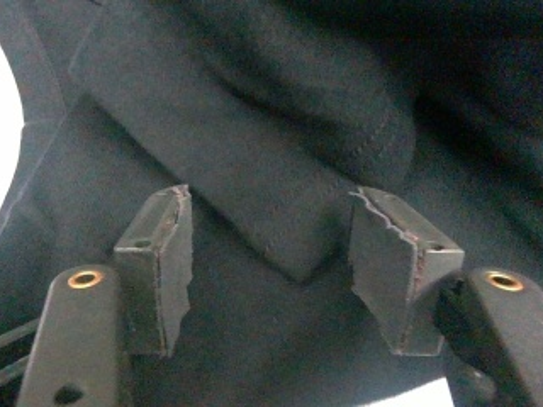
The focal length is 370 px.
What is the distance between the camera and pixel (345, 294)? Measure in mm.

approx. 95 mm

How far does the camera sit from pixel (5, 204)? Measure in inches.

approx. 4.3 in

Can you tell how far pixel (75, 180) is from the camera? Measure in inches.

approx. 4.0 in

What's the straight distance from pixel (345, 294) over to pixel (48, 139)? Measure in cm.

approx. 10.2 cm

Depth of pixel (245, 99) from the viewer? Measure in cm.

approx. 11.4 cm

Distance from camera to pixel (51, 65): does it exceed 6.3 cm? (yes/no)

yes

